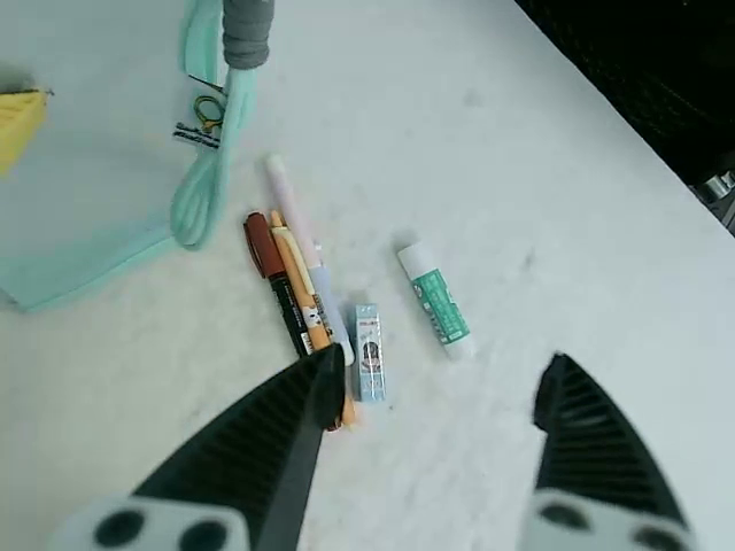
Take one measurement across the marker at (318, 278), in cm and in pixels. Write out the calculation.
Real span ≈ 14.5 cm
Endpoints: (270, 155), (352, 362)
Apparent span = sqrt((352 - 270)^2 + (362 - 155)^2) = 223 px
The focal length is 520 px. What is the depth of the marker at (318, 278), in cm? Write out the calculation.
Depth = focal length * real span / apparent span = 520 * 14.5 / 223 = 33.8 cm
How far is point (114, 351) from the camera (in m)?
0.288
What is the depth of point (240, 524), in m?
0.074
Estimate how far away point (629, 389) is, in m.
0.379
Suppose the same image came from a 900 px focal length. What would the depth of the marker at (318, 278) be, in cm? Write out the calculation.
Depth = focal length * real span / apparent span = 900 * 14.5 / 223 = 58.5 cm
